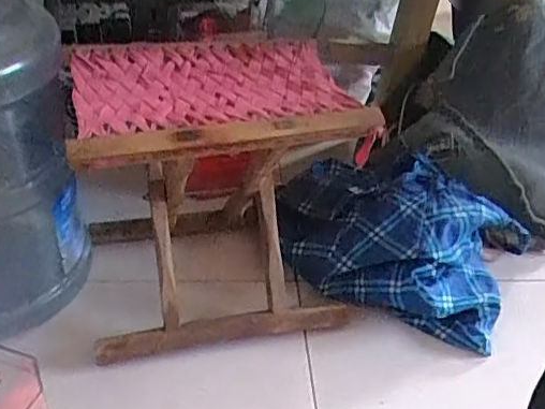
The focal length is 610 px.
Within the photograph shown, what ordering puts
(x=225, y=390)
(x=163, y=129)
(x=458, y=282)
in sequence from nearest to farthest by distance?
(x=163, y=129) → (x=225, y=390) → (x=458, y=282)

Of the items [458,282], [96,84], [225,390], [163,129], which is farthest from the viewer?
[458,282]

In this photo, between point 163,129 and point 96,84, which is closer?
point 163,129

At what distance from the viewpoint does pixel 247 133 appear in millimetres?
606

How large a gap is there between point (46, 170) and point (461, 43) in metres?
0.591

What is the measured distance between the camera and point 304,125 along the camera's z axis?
628mm

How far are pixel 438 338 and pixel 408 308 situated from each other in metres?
0.065

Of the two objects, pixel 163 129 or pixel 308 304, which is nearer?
pixel 163 129

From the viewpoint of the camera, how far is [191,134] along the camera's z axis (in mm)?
580

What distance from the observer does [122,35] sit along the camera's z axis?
1210 mm

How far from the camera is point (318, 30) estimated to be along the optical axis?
1.196m

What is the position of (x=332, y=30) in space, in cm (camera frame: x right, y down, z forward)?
(11.9, -34.6, 121.3)

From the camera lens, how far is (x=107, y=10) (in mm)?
1171

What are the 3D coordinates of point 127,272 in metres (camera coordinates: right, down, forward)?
(-0.208, 0.097, 0.870)

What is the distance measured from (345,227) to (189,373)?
276 millimetres

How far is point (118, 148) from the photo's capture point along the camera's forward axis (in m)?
0.566

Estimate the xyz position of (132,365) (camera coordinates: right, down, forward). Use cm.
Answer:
(-16.8, 19.3, 72.8)

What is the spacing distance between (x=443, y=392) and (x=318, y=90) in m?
0.404

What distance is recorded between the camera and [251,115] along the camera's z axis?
25.06 inches

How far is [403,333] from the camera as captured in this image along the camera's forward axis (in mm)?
818

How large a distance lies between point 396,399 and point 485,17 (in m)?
0.508

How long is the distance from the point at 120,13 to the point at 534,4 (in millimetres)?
724
